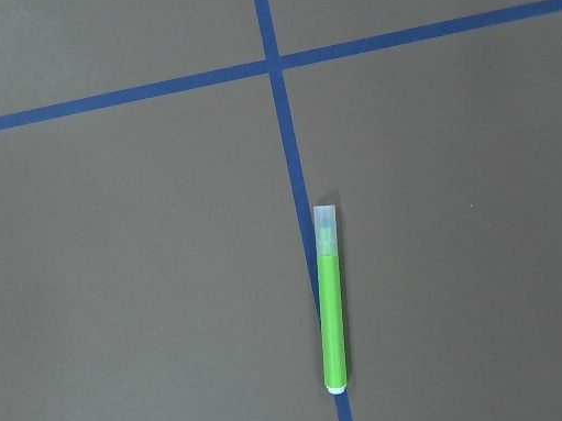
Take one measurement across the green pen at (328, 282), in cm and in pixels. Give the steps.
Physical span ≈ 13.4 cm
Endpoints: (324, 206), (336, 394)
Span in pixels = √((336 − 324)² + (394 − 206)²) = 188 px
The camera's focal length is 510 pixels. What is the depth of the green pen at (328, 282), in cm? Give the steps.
Depth = focal length × physical span / span in pixels = 510 × 13.4 / 188 = 36.4 cm
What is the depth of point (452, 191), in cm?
37.5
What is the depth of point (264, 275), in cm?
38.1
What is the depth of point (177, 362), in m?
0.384
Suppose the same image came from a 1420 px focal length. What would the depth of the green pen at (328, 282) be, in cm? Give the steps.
Depth = focal length × physical span / span in pixels = 1420 × 13.4 / 188 = 101.2 cm
